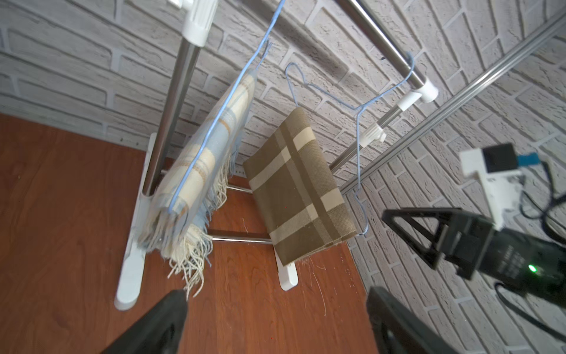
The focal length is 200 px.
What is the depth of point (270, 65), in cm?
47.9
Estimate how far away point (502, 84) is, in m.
0.596
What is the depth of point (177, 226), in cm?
26.7
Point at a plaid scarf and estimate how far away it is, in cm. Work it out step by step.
Pixel: (297, 197)
Edges: (271, 135), (320, 250)
Size in pixels = √((320 − 271)² + (250 − 135)²) = 125 px
Real size ≈ 27.9 cm
Depth = focal length × real size / size in pixels = 200 × 27.9 / 125 = 44.6 cm
